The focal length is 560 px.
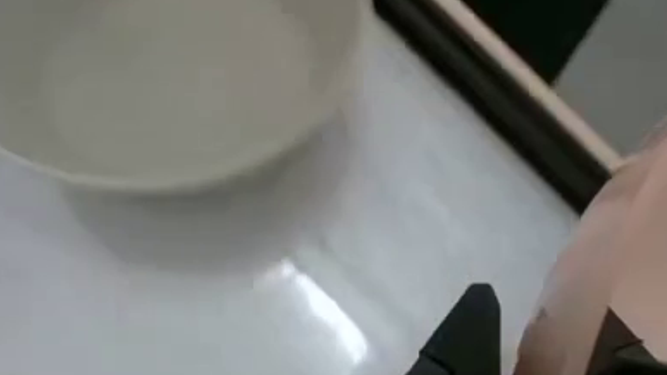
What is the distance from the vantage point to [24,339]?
26.1 cm

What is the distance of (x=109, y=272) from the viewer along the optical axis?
273 millimetres

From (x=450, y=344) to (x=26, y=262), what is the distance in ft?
0.837

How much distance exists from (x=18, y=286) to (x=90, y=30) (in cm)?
12.9

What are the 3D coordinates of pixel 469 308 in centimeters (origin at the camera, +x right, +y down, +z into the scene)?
(2.2, 2.0, 8.6)

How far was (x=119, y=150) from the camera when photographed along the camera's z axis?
274 millimetres

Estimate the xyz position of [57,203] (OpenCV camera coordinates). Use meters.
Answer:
(-0.130, 0.009, 0.289)

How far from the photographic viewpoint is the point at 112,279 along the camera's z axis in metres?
0.271

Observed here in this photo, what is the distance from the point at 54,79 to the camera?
0.951 feet

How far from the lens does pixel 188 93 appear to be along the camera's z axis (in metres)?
0.288

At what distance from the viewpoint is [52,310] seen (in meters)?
0.267

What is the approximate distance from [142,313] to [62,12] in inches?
6.15

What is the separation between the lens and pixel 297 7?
30.2 centimetres

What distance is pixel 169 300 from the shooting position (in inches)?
10.47

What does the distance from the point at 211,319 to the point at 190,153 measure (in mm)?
77

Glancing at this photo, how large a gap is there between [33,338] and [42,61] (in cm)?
13.0

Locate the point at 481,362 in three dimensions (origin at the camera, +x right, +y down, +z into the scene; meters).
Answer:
(0.020, 0.023, 0.071)

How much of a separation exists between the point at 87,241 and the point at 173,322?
0.190 feet
